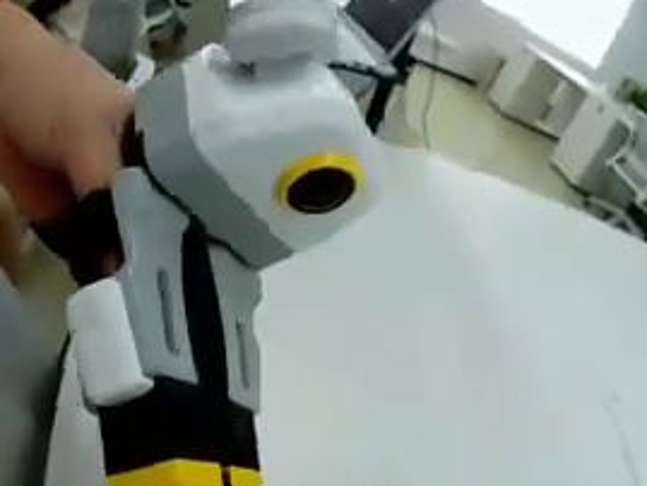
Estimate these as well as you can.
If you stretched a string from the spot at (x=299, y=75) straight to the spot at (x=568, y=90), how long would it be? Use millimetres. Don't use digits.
four thousand nine hundred fifty millimetres
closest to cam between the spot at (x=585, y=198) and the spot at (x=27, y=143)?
the spot at (x=27, y=143)
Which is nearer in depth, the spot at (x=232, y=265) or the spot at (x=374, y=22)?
the spot at (x=232, y=265)
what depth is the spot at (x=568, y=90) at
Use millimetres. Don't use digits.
four thousand two hundred eighty millimetres
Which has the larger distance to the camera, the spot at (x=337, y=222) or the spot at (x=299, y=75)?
the spot at (x=337, y=222)
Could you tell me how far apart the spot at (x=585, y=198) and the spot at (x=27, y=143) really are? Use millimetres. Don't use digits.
four thousand sixty-nine millimetres
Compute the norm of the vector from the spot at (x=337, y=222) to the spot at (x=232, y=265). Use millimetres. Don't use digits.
forty-four millimetres
